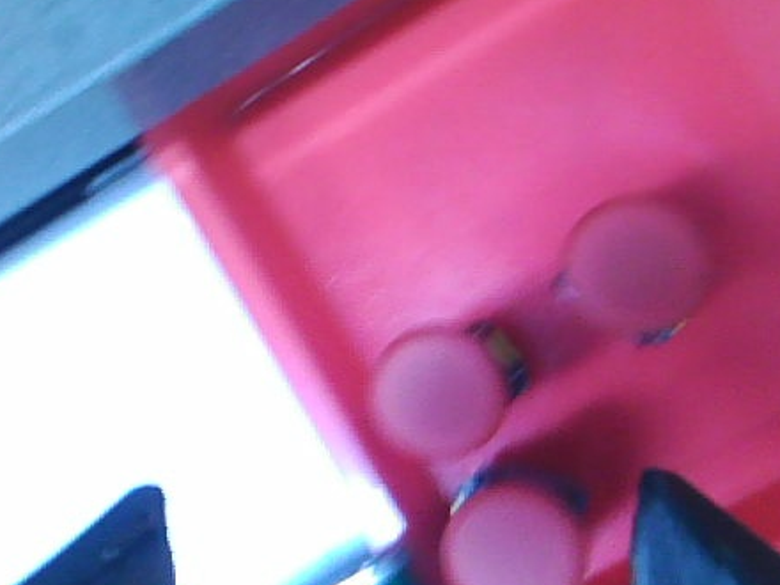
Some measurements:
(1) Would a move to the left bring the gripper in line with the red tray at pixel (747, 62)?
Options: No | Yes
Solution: No
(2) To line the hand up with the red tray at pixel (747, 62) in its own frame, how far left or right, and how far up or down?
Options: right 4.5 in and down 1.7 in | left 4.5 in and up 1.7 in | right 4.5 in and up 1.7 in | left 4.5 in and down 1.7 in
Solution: right 4.5 in and up 1.7 in
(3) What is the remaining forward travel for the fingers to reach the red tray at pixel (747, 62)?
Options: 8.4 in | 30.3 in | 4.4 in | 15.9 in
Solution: 8.4 in
